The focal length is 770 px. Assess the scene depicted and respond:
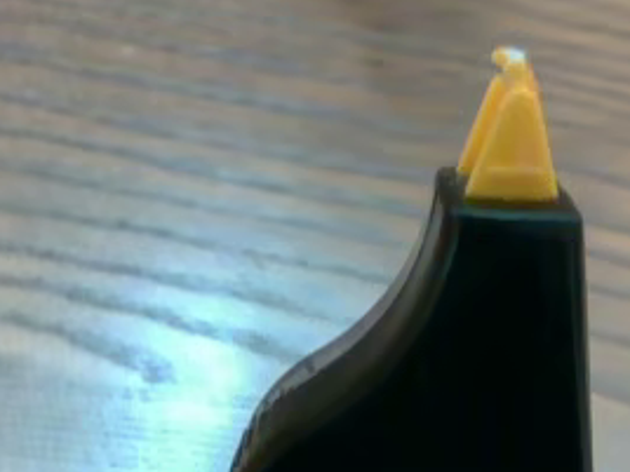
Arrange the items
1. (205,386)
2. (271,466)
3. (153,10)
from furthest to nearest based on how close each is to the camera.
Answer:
(205,386), (153,10), (271,466)

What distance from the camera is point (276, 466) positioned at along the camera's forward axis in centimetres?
7.7

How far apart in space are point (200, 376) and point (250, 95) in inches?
3.27

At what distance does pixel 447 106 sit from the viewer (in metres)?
0.207

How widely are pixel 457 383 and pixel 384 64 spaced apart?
143mm

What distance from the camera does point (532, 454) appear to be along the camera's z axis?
73 mm

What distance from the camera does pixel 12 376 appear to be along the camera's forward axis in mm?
227

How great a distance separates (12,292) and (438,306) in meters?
0.175

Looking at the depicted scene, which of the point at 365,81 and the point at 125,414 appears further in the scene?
the point at 125,414

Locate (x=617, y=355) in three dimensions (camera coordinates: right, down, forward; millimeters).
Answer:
(93, 37, 226)

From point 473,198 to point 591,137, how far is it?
0.150 metres

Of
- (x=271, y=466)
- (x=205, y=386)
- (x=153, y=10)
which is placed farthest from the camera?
(x=205, y=386)

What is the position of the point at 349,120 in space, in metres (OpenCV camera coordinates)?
(0.010, -0.031, 0.208)

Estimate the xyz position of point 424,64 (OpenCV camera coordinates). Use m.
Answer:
(0.029, -0.045, 0.204)

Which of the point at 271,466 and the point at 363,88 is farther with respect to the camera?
the point at 363,88

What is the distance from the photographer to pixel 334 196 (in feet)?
0.700

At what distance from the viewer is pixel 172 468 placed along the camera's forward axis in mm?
235

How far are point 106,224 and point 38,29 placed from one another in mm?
52

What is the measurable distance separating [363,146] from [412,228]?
1.07 inches

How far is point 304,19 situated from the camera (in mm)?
201

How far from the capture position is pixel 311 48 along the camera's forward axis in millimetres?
203

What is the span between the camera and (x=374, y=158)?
8.28 inches
